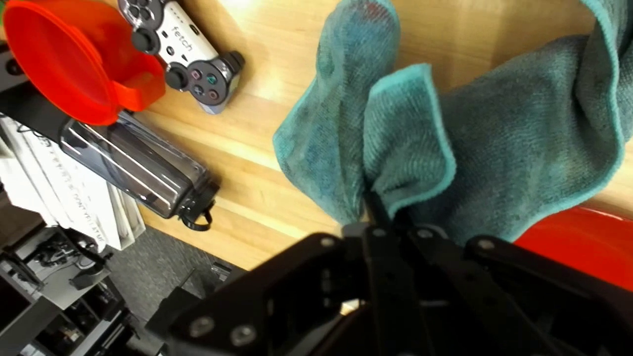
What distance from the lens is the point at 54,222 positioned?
0.76 m

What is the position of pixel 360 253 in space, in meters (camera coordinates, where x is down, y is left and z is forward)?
(0.025, -0.014, 0.121)

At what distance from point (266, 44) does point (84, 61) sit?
10.49 inches

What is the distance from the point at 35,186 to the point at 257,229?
471 millimetres

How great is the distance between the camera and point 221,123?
462 mm

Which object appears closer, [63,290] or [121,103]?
[121,103]

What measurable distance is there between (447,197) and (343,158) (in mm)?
48

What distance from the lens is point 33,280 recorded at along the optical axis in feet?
13.39

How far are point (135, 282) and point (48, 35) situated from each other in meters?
5.40

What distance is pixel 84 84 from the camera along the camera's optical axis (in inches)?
18.29

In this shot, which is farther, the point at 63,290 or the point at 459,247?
the point at 63,290

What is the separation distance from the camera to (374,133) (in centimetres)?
15.1

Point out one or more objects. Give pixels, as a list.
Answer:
- towel (499, 143)

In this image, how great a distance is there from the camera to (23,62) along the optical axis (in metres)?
0.43

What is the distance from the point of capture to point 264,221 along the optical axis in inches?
22.26

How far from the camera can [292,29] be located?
0.34 m

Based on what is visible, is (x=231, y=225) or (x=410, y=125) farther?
(x=231, y=225)

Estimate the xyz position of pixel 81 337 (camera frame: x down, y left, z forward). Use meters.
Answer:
(2.310, 3.391, 5.239)
